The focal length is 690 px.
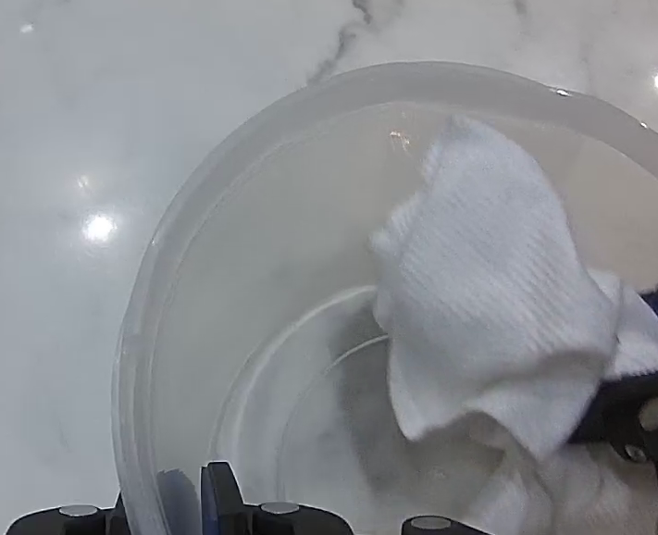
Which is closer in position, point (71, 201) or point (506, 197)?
point (506, 197)

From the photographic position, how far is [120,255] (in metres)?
0.201

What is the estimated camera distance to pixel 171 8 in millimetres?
266

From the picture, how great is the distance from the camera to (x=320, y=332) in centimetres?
19.1

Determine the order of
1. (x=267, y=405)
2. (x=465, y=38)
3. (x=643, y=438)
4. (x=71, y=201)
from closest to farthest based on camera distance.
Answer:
(x=643, y=438) < (x=267, y=405) < (x=71, y=201) < (x=465, y=38)

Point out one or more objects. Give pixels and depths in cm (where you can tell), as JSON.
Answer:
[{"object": "cloth", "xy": [476, 275], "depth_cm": 13.7}, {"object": "clear plastic bowl", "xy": [263, 145]}]

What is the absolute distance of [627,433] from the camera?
0.133 m

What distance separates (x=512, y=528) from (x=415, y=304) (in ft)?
0.182

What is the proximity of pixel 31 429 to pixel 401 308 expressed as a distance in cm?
10.2

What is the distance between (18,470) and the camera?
161 mm

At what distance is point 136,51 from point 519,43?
16.6 centimetres

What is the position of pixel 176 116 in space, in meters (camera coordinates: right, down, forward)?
(-0.052, -0.054, 0.234)

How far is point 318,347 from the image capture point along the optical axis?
0.190 metres

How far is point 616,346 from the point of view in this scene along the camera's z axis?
0.137 m

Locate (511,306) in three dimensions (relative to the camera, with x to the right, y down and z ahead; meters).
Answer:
(0.036, 0.007, 0.133)

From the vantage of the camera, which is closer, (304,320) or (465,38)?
(304,320)

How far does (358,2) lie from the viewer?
0.287 metres

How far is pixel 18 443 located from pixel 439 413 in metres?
0.108
